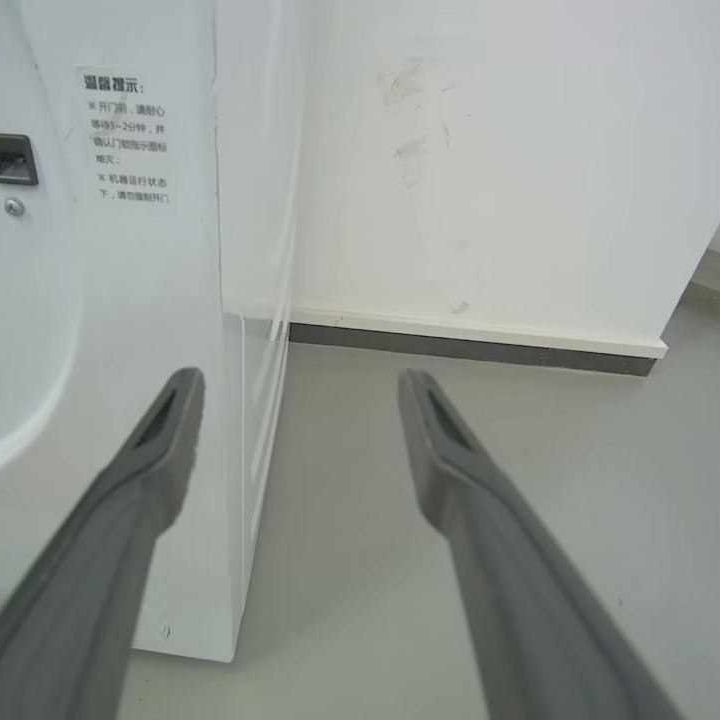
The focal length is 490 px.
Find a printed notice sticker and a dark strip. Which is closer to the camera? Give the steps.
Printed notice sticker: at (128, 116), depth ~ 18.6 cm
Dark strip: at (306, 333), depth ~ 93.9 cm
Comparison: 18.6 < 93.9
Answer: printed notice sticker
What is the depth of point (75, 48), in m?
0.17
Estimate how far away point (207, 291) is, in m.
0.23
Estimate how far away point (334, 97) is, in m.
0.71
